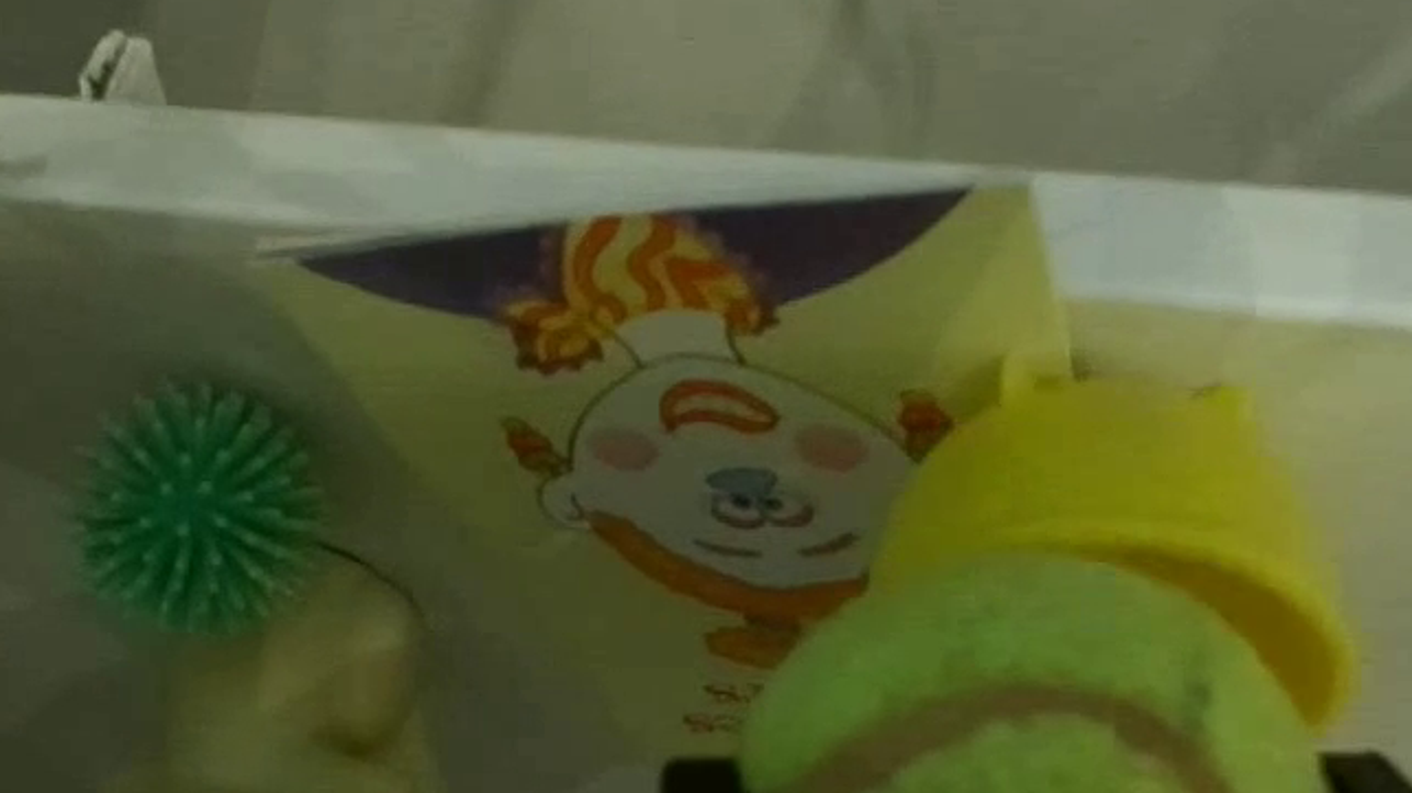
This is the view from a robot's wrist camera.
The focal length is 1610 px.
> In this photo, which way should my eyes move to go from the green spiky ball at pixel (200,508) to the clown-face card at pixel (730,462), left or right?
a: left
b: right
b
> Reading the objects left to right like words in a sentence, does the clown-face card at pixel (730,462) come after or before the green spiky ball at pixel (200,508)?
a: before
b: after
b
